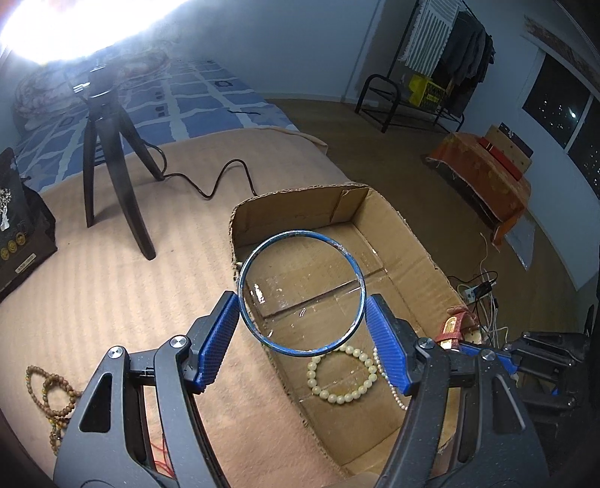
- range to the spot at <447, 117>: 209.9 centimeters.
- range to the spot at <415, 246>: 22.3 centimeters.
- range to the spot at <192, 108>: 47.9 centimeters.
- range to the spot at <314, 268>: 24.2 centimeters.
- range to the spot at <339, 182>: 37.8 centimeters.
